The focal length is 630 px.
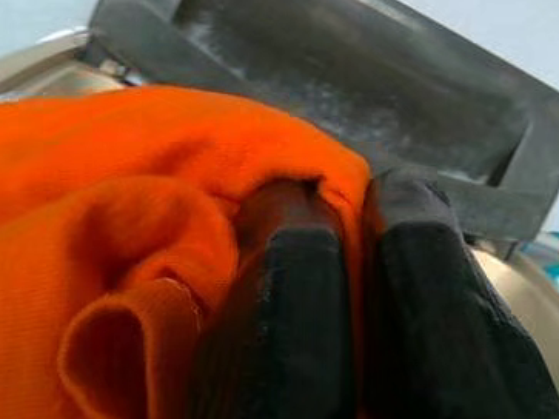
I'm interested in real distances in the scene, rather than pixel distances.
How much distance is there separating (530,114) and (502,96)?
0.031m

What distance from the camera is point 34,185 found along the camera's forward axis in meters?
0.097

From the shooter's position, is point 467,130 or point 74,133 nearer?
point 74,133

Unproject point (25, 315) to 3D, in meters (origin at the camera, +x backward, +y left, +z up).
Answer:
(-0.072, 0.029, -0.012)

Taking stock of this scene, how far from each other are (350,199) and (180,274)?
0.080ft

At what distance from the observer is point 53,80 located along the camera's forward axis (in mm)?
445

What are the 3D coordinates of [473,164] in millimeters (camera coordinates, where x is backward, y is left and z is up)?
(-542, -169, 40)

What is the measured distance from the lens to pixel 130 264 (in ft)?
0.275

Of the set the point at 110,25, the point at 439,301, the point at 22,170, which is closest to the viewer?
the point at 439,301

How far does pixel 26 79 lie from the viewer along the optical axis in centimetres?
42.6

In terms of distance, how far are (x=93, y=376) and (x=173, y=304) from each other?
0.011 metres

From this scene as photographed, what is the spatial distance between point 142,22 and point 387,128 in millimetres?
216

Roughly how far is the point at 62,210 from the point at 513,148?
51.7cm

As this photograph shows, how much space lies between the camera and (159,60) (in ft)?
1.560

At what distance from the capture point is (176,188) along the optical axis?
0.286 ft

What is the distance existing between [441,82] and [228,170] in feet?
1.498

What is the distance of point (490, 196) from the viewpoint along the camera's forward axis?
540 millimetres

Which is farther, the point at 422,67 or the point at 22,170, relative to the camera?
the point at 422,67

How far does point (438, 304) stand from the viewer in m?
0.063

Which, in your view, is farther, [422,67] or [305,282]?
[422,67]

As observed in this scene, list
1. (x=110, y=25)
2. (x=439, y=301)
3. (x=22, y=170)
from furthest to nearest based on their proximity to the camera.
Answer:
(x=110, y=25), (x=22, y=170), (x=439, y=301)

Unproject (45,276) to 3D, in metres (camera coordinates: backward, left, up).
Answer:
(-0.075, 0.028, -0.008)

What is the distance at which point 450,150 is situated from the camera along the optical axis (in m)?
0.536
